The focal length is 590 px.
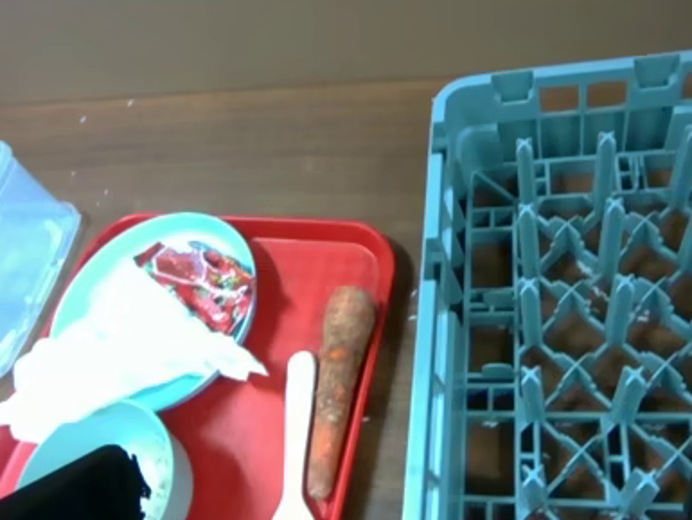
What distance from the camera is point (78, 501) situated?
83 millimetres

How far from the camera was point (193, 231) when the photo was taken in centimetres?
52.8

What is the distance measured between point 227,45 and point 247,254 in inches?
9.24

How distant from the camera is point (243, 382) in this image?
0.453 metres

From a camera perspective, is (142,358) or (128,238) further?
(128,238)

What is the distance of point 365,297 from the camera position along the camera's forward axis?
1.382 feet

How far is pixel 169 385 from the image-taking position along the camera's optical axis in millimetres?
457

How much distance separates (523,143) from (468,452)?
0.204 metres

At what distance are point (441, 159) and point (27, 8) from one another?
0.476 meters

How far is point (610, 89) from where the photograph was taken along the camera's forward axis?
0.401 m

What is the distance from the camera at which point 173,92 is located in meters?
0.672

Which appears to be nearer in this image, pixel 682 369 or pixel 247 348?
pixel 682 369

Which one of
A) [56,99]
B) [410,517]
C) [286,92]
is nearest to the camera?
[410,517]

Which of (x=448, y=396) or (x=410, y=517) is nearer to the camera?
(x=410, y=517)

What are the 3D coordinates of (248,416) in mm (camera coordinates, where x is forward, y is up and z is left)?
(437, -115, 70)

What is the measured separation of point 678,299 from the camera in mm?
369

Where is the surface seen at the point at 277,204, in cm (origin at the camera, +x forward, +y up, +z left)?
(53.9, 5.0, 6.0)

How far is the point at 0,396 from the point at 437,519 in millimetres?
407

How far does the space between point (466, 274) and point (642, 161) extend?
16.1cm

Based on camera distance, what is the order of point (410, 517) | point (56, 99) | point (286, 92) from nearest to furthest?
point (410, 517) < point (286, 92) < point (56, 99)

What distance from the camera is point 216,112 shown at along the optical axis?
632 millimetres

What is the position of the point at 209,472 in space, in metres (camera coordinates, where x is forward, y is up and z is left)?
(0.426, -0.151, 0.096)

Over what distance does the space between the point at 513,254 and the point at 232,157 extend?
0.300m
